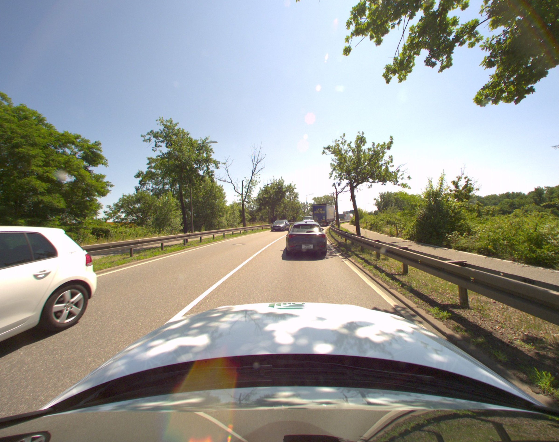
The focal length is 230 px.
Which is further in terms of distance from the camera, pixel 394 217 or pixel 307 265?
pixel 394 217

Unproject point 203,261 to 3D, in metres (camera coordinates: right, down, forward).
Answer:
(-2.84, 1.48, 8.47)

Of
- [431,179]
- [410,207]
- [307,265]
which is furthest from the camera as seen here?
[410,207]

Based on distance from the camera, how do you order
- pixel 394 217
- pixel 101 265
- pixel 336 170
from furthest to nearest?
pixel 394 217 > pixel 336 170 > pixel 101 265

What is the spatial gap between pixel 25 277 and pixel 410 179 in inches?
573

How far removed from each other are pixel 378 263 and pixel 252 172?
21555mm

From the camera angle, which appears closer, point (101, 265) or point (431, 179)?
point (101, 265)

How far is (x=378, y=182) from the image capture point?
45.1 feet

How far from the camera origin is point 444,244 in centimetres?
966

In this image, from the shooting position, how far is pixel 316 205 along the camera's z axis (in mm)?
40078

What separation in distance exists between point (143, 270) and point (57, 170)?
18.4 metres

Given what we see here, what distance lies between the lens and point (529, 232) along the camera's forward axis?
20.1ft

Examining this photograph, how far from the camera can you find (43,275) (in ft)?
9.66

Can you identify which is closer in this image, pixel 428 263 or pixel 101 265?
pixel 101 265

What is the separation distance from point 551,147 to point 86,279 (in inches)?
650

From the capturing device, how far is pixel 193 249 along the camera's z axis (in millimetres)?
11924

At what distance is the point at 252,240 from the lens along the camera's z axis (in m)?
16.6

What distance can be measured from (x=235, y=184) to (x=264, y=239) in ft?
33.9

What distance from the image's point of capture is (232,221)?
114 feet

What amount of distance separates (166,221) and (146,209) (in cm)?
963

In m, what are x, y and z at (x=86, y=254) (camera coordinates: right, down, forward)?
(-3.04, 0.52, 3.61)

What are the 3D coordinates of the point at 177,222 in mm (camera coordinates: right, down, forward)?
(-10230, 104, 22729)

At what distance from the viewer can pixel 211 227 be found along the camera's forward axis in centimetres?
2842
